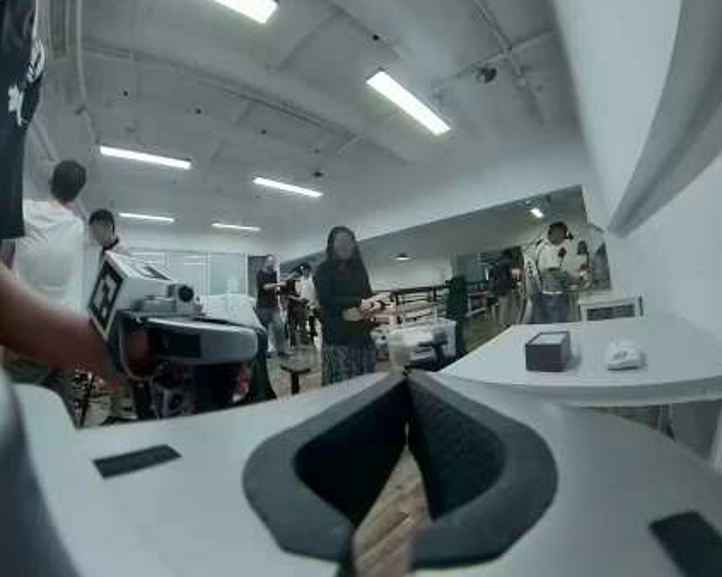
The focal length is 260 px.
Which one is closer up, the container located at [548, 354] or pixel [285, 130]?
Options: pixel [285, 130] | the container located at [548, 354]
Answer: the container located at [548, 354]
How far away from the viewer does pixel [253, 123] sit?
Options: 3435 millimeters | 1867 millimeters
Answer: 3435 millimeters
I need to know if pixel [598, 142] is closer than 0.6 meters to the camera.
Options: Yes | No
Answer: No
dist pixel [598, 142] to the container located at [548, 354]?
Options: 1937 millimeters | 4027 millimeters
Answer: 1937 millimeters
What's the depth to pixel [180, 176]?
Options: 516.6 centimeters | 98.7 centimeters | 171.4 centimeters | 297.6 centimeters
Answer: 516.6 centimeters
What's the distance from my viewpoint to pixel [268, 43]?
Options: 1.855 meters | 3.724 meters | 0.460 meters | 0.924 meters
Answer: 1.855 meters
